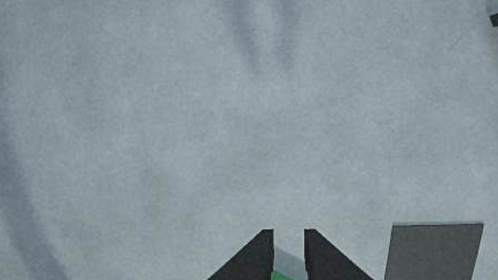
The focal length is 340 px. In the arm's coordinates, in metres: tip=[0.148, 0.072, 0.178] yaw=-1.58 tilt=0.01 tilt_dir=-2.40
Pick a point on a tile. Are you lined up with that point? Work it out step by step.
Tile: at (432, 265)
Going straight down, the gripper lands at: (287, 194)
Error right in the picture ≈ 0.122 m
Error up in the picture ≈ -0.066 m
Picture right, in the arm's axes = (cos(yaw), sin(yaw)) = (cos(-1.58), sin(-1.58)) = (-0.009, -1.000)
Picture up, in the arm's axes = (-sin(yaw), cos(yaw)) = (1.000, -0.009)
Move = error right × picture right + error up × picture up = 0.122 × (-0.009, -1.000) + (-0.066) × (1.000, -0.009) = (-0.067, -0.121) m
Target = tip + move = (0.148, 0.072) + (-0.067, -0.121) = (0.081, -0.049) m
Length of the move = √((-0.067)² + (-0.121)²) = 0.138 m
Lined up (within 0.02 m)? 0.138 ≥ 0.02, so no
